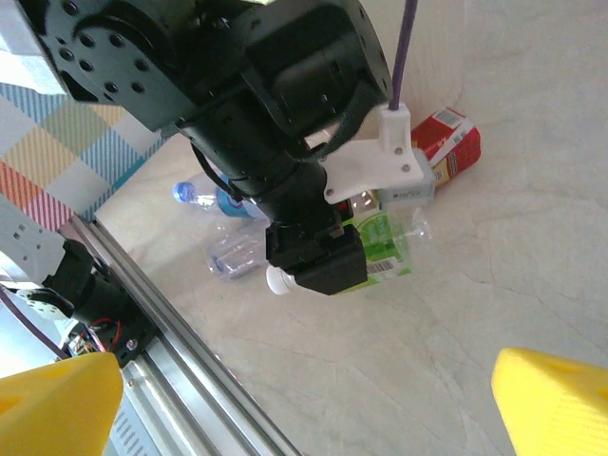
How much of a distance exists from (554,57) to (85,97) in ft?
1.834

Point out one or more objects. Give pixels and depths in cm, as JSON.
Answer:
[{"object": "red-label bottle", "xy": [363, 202], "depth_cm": 30.2}, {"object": "green-label bottle", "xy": [388, 249], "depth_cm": 30.5}]

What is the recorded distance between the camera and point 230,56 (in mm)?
177

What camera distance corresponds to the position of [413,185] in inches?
10.29

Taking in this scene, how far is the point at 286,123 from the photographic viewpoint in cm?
20.0

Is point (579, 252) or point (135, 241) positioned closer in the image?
point (579, 252)

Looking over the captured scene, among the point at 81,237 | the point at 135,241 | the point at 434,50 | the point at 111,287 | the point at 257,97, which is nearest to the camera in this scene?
the point at 257,97

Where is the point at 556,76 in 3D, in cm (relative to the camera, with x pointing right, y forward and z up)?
(32.6, 46.9, 19.4)

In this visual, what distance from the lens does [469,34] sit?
0.579 meters

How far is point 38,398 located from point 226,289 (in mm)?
429

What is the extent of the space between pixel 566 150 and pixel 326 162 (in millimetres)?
309

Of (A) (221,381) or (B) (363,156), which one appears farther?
(A) (221,381)

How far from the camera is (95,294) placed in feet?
1.600

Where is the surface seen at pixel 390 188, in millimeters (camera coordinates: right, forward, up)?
(65, 264, 29)

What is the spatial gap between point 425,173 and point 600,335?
0.690 feet

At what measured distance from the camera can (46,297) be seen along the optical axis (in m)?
0.434

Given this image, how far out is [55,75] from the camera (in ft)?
0.589

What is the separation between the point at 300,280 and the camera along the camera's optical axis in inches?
11.47
